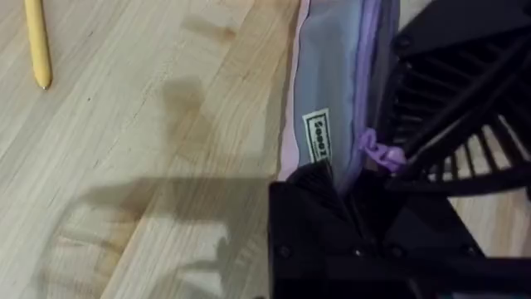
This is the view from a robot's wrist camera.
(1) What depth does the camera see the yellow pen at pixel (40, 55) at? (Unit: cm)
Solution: 23.0
